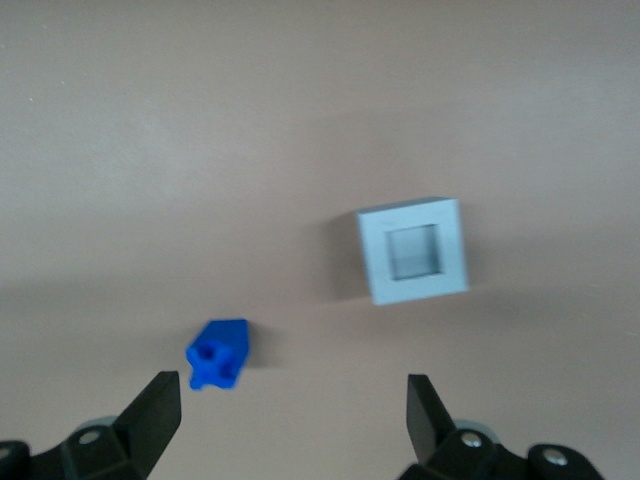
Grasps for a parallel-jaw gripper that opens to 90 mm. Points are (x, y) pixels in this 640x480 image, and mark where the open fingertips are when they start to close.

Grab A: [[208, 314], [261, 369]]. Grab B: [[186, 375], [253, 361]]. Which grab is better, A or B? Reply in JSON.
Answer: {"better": "B", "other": "slips"}

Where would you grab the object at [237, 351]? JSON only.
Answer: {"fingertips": [[184, 357], [251, 357]]}

